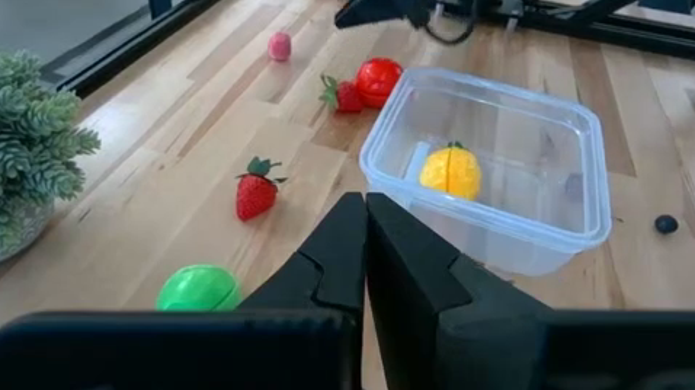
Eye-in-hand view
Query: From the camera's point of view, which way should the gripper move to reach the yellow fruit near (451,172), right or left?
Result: Right
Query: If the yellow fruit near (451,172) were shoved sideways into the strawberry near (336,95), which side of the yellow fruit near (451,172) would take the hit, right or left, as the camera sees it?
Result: Left
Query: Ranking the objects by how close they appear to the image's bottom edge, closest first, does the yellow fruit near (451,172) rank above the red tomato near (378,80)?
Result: Yes
